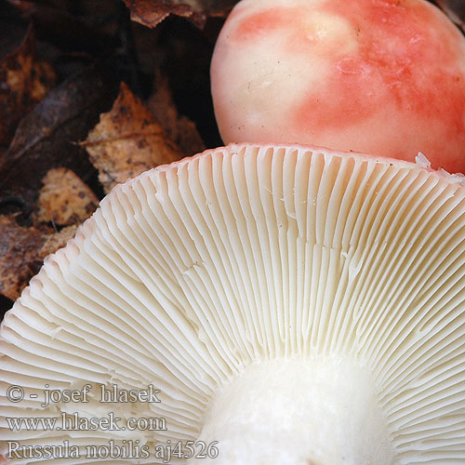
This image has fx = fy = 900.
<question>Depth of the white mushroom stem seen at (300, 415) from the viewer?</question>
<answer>~8.0 cm</answer>
